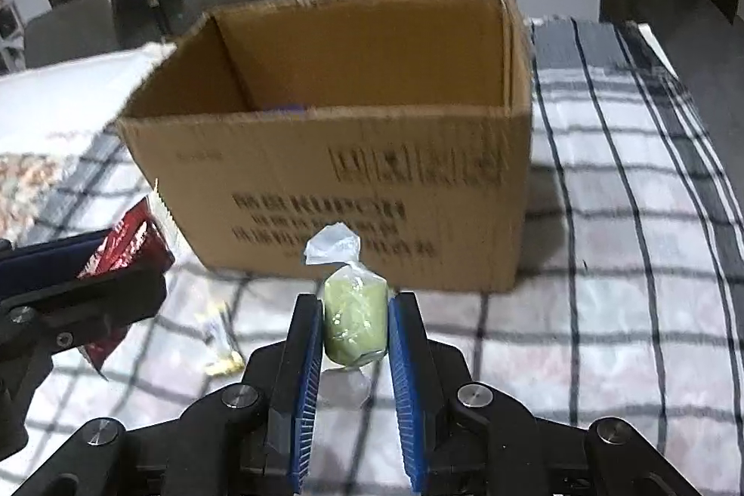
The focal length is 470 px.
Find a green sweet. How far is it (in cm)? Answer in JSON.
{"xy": [353, 297], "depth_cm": 12.6}
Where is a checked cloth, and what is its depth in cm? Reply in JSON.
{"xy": [639, 310], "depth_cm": 25.7}
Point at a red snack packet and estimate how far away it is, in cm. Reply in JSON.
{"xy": [135, 242], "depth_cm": 13.4}
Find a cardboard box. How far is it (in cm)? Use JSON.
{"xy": [416, 143], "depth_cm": 21.1}
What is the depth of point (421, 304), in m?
0.30
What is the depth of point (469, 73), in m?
0.34
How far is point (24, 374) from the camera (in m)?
0.08
